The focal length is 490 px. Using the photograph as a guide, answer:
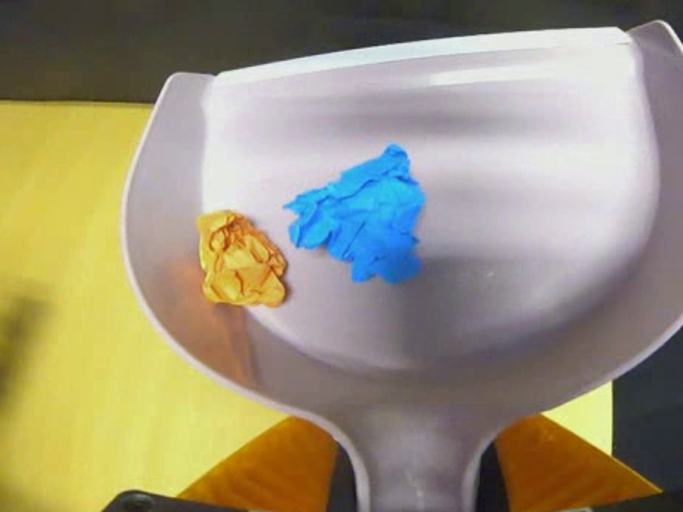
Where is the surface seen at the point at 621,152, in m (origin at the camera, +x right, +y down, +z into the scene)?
(0.092, -0.037, 0.134)

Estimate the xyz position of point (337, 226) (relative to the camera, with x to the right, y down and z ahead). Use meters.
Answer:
(-0.001, -0.011, 0.163)

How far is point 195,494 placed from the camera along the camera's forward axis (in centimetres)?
8.4

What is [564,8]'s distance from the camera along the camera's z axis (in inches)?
11.39

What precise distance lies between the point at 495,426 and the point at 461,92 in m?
0.121

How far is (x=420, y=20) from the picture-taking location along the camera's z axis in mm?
340

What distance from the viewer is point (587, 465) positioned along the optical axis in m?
0.085

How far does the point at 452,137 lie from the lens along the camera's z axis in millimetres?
153

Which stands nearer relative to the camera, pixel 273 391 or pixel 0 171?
pixel 273 391

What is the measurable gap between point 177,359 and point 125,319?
82mm

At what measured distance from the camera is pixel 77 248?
530mm

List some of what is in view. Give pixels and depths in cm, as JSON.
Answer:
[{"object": "dustpan", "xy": [492, 238], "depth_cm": 14.6}]

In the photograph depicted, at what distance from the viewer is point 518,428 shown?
0.106m

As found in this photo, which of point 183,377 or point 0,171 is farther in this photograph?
point 0,171

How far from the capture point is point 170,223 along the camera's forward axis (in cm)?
17.1

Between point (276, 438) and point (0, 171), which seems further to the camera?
point (0, 171)

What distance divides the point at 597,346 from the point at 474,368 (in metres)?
0.038

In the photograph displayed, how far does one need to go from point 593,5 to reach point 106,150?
62.5 cm
